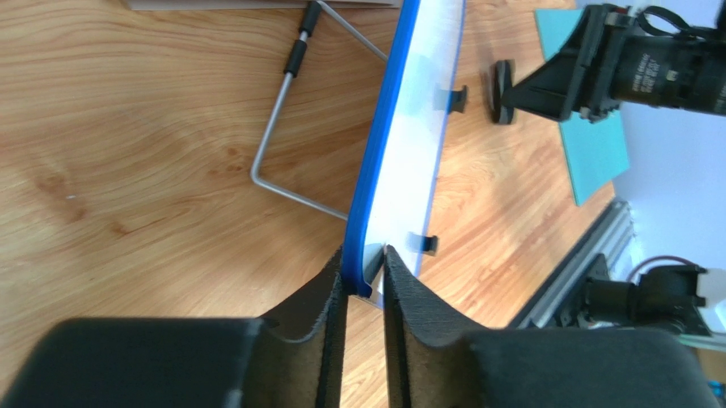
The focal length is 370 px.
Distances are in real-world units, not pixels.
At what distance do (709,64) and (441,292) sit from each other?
28.5 centimetres

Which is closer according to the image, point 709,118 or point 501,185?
point 501,185

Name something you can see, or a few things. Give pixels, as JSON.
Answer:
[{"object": "bent wire stand", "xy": [277, 108]}]

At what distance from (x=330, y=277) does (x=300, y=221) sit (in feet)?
0.529

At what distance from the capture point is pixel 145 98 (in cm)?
20.8

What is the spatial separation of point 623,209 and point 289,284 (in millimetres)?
739

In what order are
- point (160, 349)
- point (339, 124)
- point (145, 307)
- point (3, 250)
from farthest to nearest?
point (339, 124)
point (145, 307)
point (3, 250)
point (160, 349)

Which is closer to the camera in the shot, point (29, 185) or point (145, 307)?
point (29, 185)

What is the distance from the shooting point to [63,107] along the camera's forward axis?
184mm

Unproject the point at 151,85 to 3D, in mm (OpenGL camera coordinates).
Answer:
(-125, 71, -211)

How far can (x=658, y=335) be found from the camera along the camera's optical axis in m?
0.034

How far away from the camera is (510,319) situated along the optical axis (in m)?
0.440

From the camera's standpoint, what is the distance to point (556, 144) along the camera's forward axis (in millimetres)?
554

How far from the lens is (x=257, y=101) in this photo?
0.826 feet

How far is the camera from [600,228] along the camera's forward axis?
0.655 meters

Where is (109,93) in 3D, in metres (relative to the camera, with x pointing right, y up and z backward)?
(-0.140, 0.062, -0.197)

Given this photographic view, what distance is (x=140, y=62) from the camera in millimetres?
207

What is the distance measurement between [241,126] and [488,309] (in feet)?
1.057
